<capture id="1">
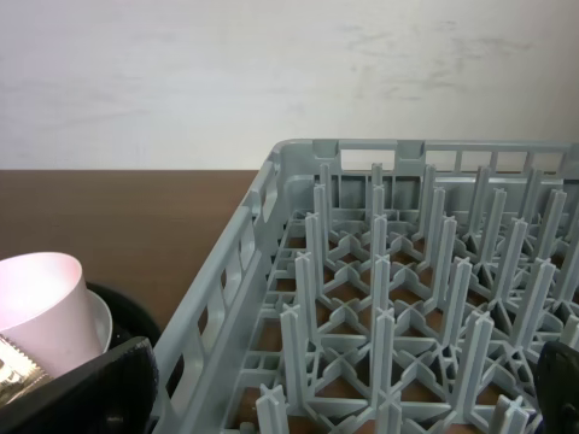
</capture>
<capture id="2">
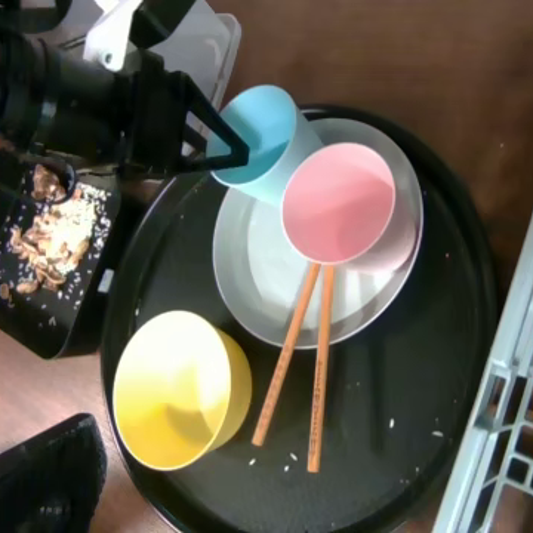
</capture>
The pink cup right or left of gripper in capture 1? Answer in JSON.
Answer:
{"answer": "left"}
